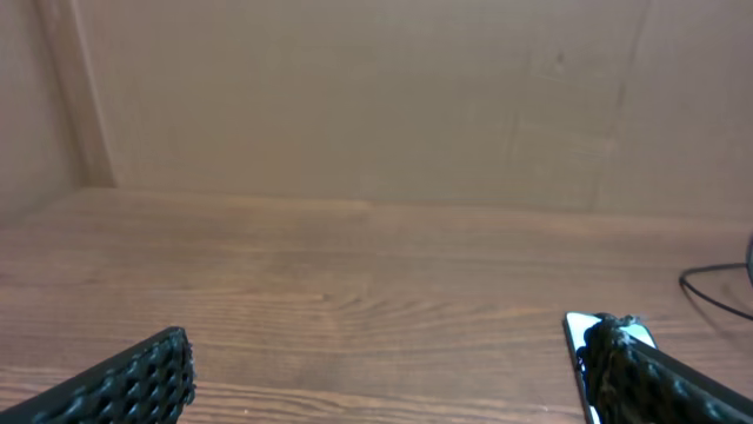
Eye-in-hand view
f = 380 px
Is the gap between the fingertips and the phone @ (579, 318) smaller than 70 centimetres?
yes
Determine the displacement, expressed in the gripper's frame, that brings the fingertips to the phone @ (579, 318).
20.2 centimetres right, 19.0 centimetres down and 22.5 centimetres forward
